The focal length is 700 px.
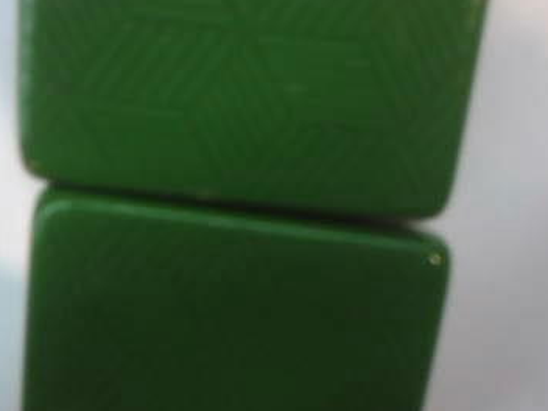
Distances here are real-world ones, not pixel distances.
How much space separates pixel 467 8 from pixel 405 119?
11 mm

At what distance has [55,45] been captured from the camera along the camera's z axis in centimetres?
6.8

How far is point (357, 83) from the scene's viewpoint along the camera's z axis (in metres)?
0.069

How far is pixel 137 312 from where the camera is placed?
2.89 inches

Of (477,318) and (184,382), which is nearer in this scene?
(184,382)

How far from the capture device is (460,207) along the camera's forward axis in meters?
0.118

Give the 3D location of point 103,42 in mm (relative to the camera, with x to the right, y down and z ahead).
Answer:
(-16, -15, 68)

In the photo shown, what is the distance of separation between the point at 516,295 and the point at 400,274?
0.184ft

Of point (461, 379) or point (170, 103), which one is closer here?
point (170, 103)

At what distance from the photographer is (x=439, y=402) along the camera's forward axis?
125 millimetres

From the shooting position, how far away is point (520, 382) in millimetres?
124

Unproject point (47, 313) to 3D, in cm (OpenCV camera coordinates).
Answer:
(-2.4, 1.1, 7.4)

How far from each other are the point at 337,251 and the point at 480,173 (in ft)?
0.173

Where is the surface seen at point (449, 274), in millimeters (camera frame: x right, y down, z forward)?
(18, 7, 75)

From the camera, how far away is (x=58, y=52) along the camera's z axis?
0.068 m

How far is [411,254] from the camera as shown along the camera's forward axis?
0.238 ft

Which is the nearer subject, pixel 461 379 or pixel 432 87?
pixel 432 87

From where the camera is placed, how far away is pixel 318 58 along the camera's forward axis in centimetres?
6.8

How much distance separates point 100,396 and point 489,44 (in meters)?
0.078

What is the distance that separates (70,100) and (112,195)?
1.0cm

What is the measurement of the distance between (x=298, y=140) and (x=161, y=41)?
0.016 meters
